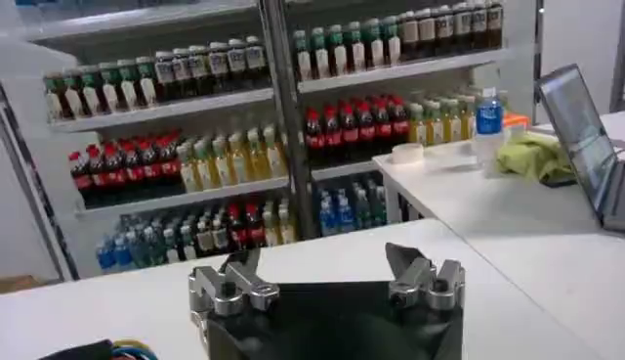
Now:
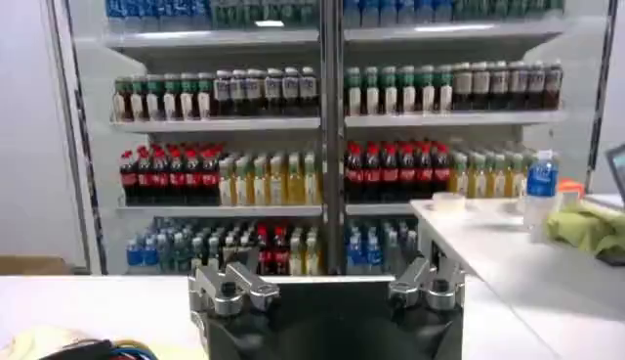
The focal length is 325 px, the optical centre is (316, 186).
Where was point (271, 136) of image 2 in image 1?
[226, 114]
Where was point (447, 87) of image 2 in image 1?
[395, 38]
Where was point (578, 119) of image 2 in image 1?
[521, 55]
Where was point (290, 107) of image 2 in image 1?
[240, 80]
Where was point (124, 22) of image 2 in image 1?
[39, 9]
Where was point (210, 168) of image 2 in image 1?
[168, 157]
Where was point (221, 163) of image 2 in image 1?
[179, 150]
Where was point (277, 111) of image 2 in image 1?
[227, 86]
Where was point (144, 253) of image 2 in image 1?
[115, 254]
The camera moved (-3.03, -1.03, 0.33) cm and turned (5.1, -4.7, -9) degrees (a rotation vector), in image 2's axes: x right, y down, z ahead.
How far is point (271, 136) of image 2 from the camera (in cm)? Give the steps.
Same point in image 1: (226, 114)
Lens distortion: small
Corrected for the turn = (226, 114) rotated by (-5.1, 4.7, 9) degrees = (265, 134)
Disparity in x = 265 − 271 = -6 px, too small to triangulate
Estimated depth ≈ 161.8 cm
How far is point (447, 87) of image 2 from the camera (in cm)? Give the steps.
Same point in image 1: (395, 38)
Lens distortion: small
Corrected for the turn = (395, 38) rotated by (-5.1, 4.7, 9) degrees = (441, 84)
Disparity in x = 441 − 447 = -6 px, too small to triangulate
Estimated depth ≈ 129.6 cm
